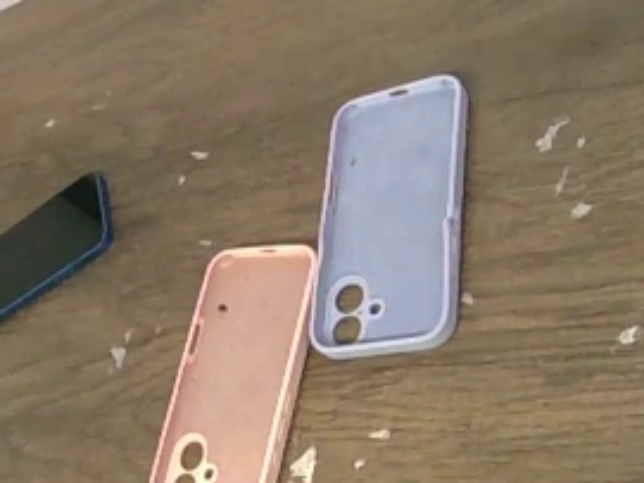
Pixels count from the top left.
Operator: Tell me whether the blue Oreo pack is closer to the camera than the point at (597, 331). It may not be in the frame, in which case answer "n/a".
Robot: n/a
Operator: Point to the lavender case. It may not be in the frame, in which case answer "n/a".
Robot: (393, 220)
Operator: Looking at this photo, is the point at (588, 479) or the point at (253, 262) farther from where the picture was taken?
Robot: The point at (253, 262)
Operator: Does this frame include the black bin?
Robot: No
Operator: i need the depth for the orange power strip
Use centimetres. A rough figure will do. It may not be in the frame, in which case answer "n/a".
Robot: n/a
Operator: If I'm looking through this camera, how far away is the pink case? Use centimetres. A rough figure will do. It may not be in the frame, in which case answer "n/a".
Robot: 49 cm
